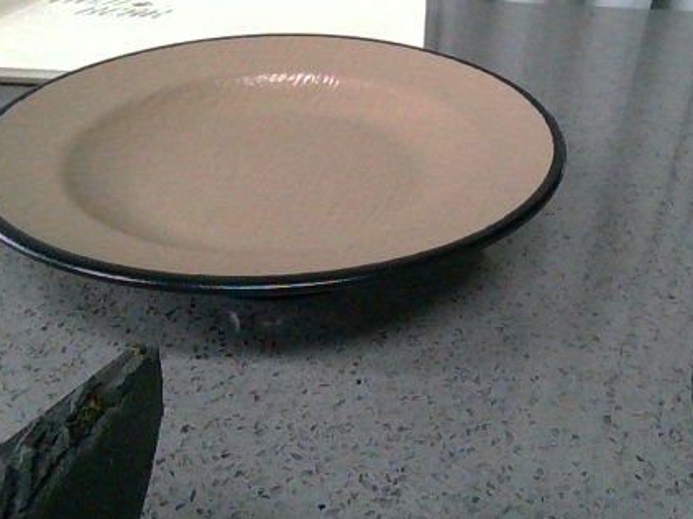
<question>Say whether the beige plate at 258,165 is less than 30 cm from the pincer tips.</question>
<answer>yes</answer>
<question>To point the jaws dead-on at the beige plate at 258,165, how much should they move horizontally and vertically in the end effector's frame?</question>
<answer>left: 5.4 cm, down: 5.7 cm</answer>
